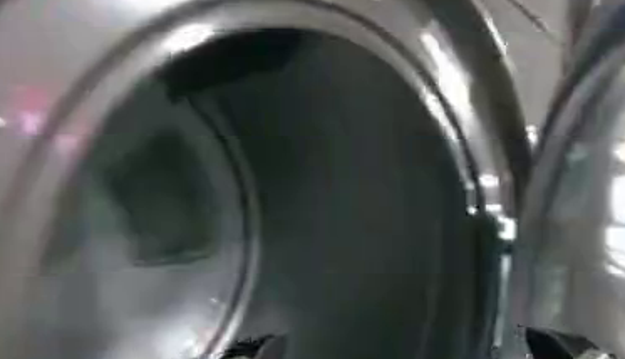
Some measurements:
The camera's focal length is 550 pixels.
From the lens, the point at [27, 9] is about 29.3 cm away.
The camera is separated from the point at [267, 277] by 106.4 cm.
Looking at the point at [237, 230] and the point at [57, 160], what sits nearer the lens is the point at [57, 160].
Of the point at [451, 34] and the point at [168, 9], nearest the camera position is the point at [168, 9].
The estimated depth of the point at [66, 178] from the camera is 31.3 cm.
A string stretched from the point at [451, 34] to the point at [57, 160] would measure 36.0 cm.
